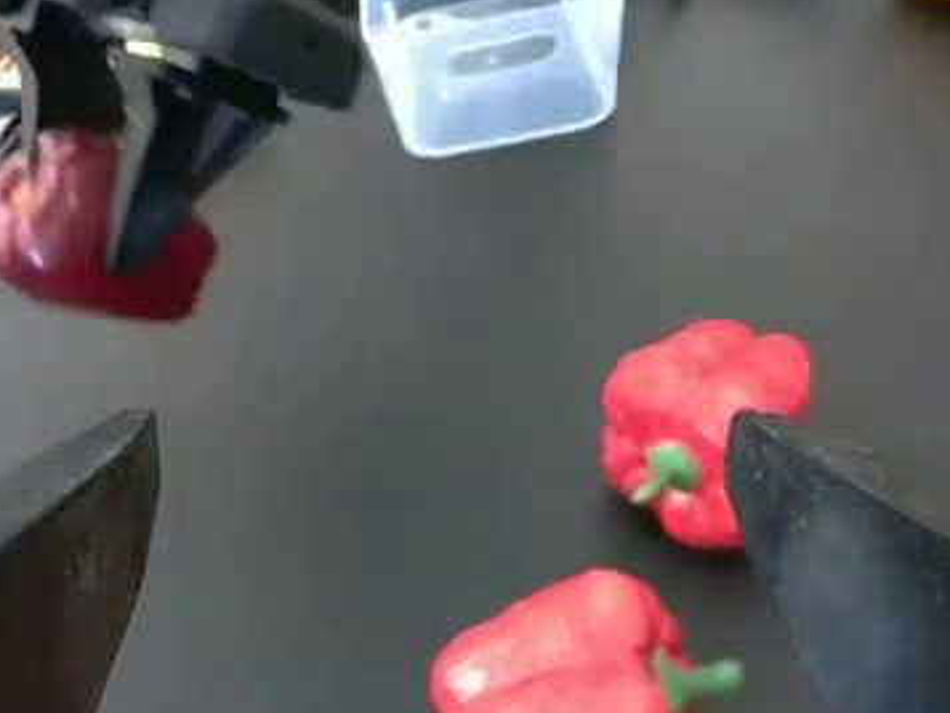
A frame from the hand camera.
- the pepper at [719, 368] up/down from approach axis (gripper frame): 6.4 centimetres down
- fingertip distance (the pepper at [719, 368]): 20.3 centimetres
